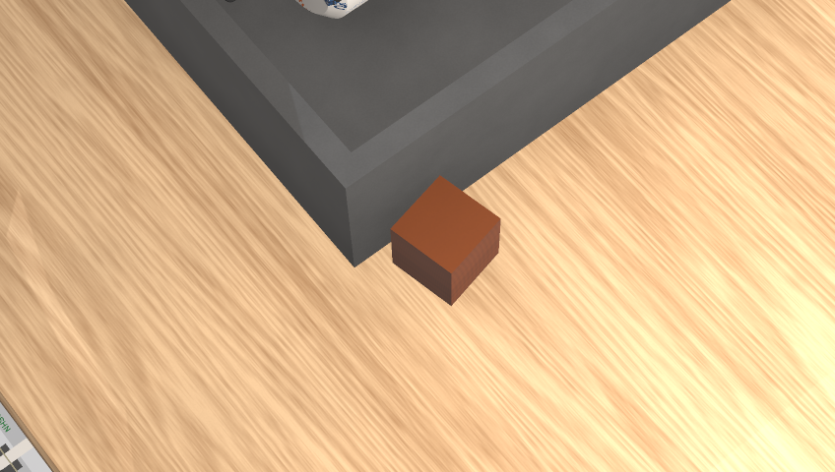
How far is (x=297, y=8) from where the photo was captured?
81.2cm

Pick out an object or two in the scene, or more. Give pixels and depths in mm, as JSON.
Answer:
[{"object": "block", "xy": [445, 240], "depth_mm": 722}]

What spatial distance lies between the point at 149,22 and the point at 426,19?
13.1 cm

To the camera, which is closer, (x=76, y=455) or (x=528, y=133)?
(x=76, y=455)

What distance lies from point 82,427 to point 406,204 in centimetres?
16.8

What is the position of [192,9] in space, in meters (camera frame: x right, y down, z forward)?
(-0.096, -0.097, 0.727)

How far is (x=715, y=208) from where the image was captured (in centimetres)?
76.5

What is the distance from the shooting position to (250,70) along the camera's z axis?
0.713 meters

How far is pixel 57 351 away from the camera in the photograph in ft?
2.422

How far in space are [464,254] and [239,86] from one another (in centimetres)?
12.1

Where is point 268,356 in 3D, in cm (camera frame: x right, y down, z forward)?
(-6.5, 5.2, 73.6)

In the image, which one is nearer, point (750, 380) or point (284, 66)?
point (750, 380)

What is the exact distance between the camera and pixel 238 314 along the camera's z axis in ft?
2.444

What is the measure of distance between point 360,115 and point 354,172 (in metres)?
0.100

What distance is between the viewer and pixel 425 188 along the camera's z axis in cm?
74.1

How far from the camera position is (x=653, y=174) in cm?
77.3

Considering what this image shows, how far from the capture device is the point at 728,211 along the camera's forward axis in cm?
76.4
